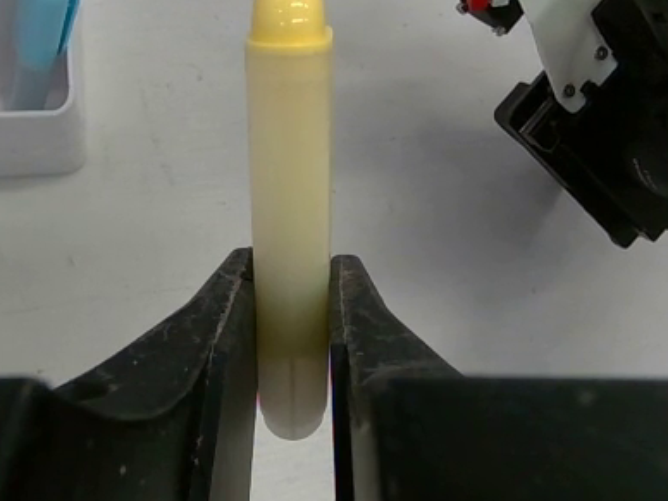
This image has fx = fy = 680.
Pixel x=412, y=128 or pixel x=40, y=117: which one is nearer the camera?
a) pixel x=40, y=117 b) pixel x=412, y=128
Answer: a
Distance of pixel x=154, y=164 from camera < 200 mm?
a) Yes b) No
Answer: b
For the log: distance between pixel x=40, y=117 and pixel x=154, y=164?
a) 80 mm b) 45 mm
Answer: a
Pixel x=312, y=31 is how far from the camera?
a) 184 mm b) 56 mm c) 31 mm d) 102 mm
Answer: d
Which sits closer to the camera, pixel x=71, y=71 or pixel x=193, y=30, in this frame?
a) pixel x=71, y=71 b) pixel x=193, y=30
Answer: a
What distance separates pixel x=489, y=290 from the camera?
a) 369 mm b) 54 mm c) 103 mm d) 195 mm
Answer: a
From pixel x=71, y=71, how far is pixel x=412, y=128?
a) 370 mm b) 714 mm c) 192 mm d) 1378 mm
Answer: c
